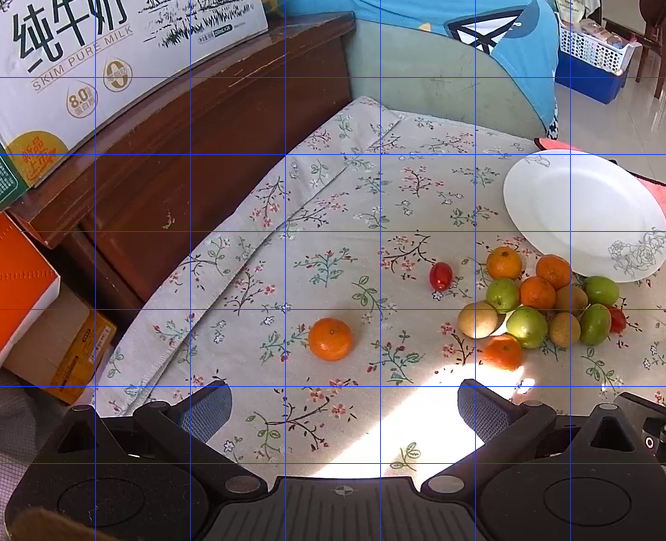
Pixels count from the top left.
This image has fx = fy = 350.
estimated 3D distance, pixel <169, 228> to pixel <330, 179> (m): 0.202
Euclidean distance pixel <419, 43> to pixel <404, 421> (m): 0.489
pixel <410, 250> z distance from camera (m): 0.318
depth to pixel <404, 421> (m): 0.221
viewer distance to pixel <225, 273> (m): 0.318
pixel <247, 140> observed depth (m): 0.351
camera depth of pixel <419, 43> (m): 0.420
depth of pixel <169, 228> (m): 0.295
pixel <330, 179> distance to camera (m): 0.415
